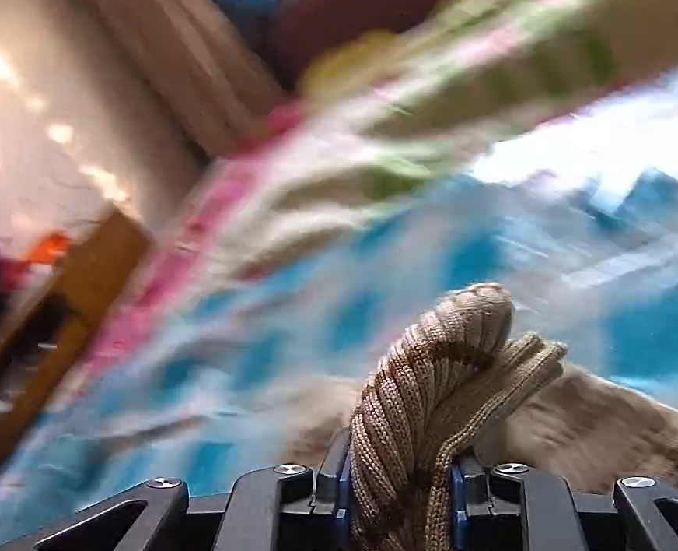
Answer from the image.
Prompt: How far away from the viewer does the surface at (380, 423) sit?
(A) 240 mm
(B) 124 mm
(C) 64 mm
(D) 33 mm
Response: B

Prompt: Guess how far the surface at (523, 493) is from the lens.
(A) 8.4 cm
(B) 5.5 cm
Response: A

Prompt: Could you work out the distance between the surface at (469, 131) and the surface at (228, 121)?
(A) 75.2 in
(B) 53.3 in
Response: A

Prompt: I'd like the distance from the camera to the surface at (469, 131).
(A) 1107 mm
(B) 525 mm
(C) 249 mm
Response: B

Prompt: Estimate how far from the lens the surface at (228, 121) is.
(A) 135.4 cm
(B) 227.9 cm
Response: B

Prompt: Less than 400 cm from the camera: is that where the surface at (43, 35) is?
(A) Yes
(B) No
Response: A

